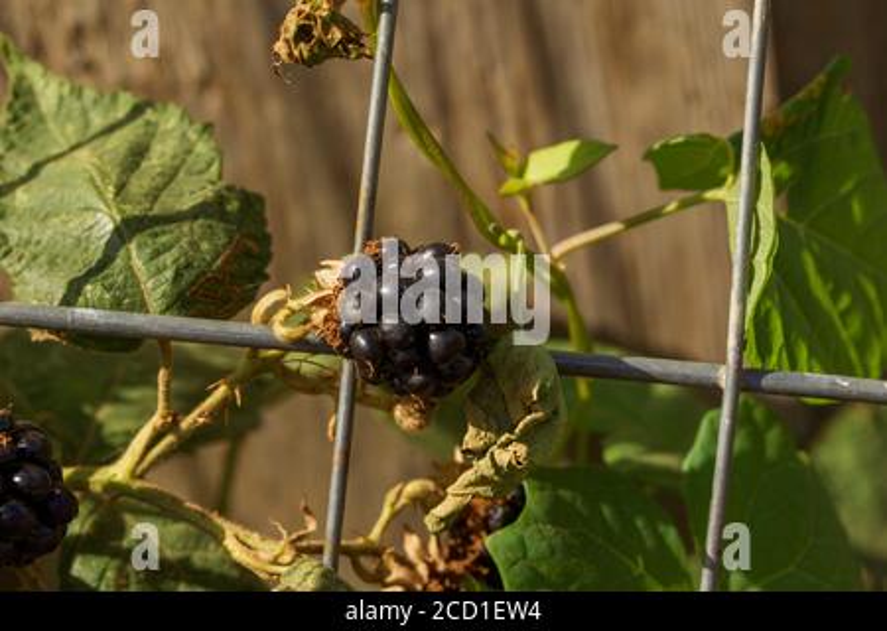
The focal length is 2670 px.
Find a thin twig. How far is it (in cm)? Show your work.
Position in the image: (631, 223)
Edges: (552, 251), (722, 190)
Apparent span = √((722 - 552)² + (251 - 190)²) = 181 px
Actual span ≈ 2.7 cm
Depth = focal length × actual span / apparent span = 2670 × 2.7 / 181 = 39.8 cm
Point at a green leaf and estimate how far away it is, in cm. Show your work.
Position in the image: (588, 537)
Edges: (487, 539), (681, 545)
Apparent span = √((681 - 487)² + (545 - 539)²) = 194 px
Actual span ≈ 2.9 cm
Depth = focal length × actual span / apparent span = 2670 × 2.9 / 194 = 39.9 cm
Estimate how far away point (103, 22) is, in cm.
45.6
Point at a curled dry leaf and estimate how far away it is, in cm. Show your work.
Position in the image: (505, 426)
Edges: (440, 531), (545, 350)
Apparent span = √((545 - 440)² + (531 - 350)²) = 209 px
Actual span ≈ 2.7 cm
Depth = focal length × actual span / apparent span = 2670 × 2.7 / 209 = 34.5 cm
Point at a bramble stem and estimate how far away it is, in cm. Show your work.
Position in the image: (211, 523)
Edges: (66, 472), (377, 555)
Apparent span = √((377 - 66)² + (555 - 472)²) = 322 px
Actual span ≈ 4.4 cm
Depth = focal length × actual span / apparent span = 2670 × 4.4 / 322 = 36.5 cm
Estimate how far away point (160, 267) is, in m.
0.377
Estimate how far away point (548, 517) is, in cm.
39.1
